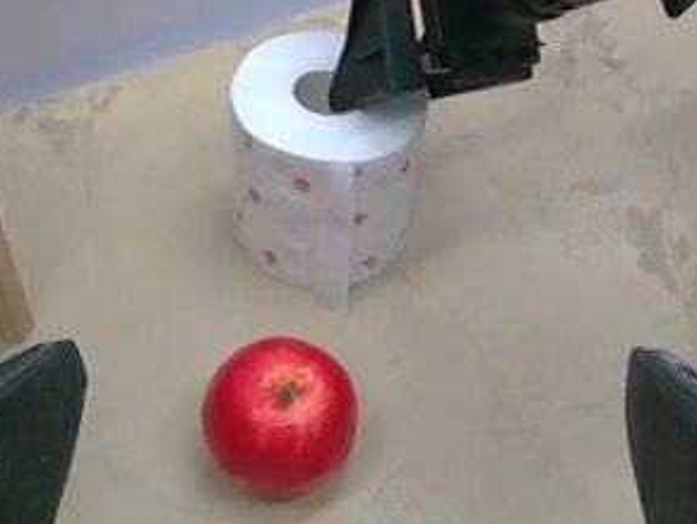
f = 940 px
[request] If you measured from the camera, would the point at (306, 44) or the point at (599, 155) be closer? Answer in a sentence.
[reply] The point at (306, 44) is nearer the lens.
[request] I need to know if the point at (186, 183) is closer than 31 cm to the camera. Yes or no?
[reply] no
[request] Judge whether the point at (44, 159) lies more than 40 cm away from the camera. Yes or no?
[reply] yes
[request] the point at (489, 330) further from lens than the point at (186, 133)
Yes or no?
[reply] no
[request] Report the depth value at the point at (693, 277). Answer in cm. Tell me briefly.
[reply] Depth: 59.9 cm.
